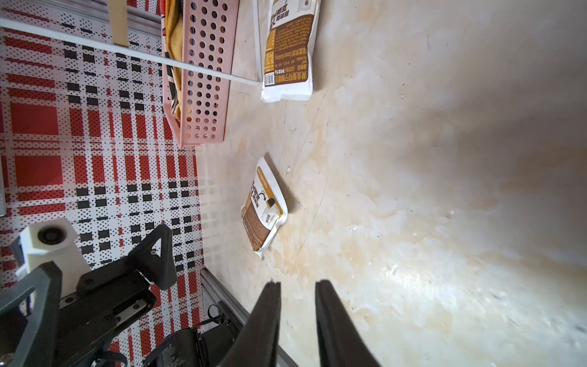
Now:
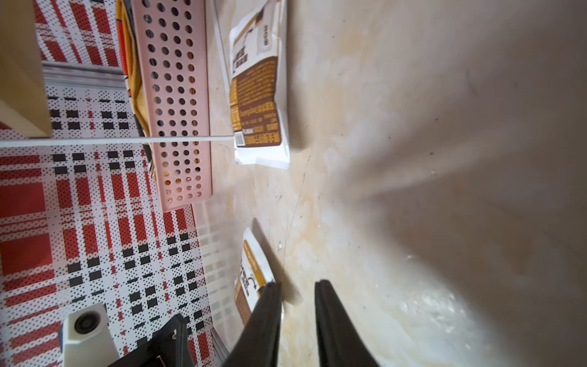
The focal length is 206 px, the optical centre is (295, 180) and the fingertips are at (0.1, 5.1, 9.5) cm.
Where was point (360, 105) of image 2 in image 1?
[366, 56]
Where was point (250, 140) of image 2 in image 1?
[280, 78]
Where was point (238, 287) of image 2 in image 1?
[248, 204]
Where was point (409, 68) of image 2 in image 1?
[399, 32]
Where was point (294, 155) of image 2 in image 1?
[313, 93]
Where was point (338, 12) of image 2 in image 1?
out of view
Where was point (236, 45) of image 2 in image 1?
[278, 2]
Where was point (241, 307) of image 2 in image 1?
[248, 219]
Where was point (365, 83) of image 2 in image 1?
[372, 40]
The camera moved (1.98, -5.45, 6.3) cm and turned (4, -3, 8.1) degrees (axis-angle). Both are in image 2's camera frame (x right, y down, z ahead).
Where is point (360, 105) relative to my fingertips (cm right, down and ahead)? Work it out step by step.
In image 1: (366, 56)
Lens distortion: small, but non-square pixels can throw off triangulation
Depth by eye: about 10.9 cm
Right of the camera: about 3.4 cm
Down from the camera: about -3.7 cm
From the fingertips = (right, down, depth) - fingertips = (3.4, -3.7, 10.9) - (0.1, 5.1, 9.5) = (3.3, -8.8, 1.4) cm
Between the fingers? no
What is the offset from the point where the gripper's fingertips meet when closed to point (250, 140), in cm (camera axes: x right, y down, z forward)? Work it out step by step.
In image 1: (280, 78)
Lens distortion: small, but non-square pixels can throw off triangulation
Depth by eye: about 17.1 cm
Right of the camera: about -3.7 cm
Down from the camera: about -3.1 cm
From the fingertips = (right, down, depth) - fingertips = (-3.7, -3.1, 17.1) - (0.1, 5.1, 9.5) = (-3.8, -8.2, 7.6) cm
Between the fingers? no
